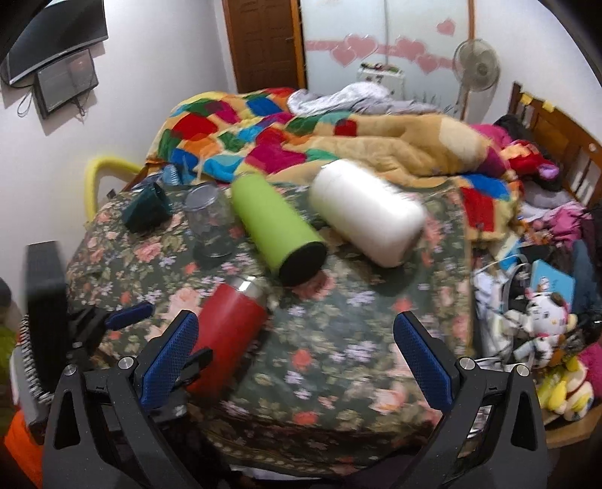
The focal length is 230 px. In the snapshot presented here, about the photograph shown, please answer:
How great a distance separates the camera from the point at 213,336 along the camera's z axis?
19.0cm

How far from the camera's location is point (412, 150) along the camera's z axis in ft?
1.79

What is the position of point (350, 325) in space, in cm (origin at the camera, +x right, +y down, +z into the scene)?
(6.1, 8.3, 23.7)

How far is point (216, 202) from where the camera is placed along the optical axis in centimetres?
27.0

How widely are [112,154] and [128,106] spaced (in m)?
0.38

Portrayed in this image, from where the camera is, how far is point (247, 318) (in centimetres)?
20.7

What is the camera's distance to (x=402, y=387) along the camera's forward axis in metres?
0.19

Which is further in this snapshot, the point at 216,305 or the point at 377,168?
the point at 377,168

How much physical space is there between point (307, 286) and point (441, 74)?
225.1 cm

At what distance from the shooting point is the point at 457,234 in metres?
0.35

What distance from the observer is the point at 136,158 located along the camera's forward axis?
4.282 feet

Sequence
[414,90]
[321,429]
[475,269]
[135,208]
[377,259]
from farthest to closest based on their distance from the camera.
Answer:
[414,90], [475,269], [135,208], [377,259], [321,429]

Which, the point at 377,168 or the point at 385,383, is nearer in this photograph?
the point at 385,383

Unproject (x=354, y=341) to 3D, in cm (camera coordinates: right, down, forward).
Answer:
(6.4, 9.8, 22.5)

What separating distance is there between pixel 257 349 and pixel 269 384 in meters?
0.04

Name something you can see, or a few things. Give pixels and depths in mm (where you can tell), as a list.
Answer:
- green bottle (276, 233): 248 mm
- white bottle (367, 214): 236 mm
- dark teal cup (144, 211): 339 mm
- red cup (229, 331): 196 mm
- clear glass (208, 222)
- quilt (301, 139): 695 mm

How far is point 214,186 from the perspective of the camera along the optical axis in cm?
28.0

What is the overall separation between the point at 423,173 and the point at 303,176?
329 mm
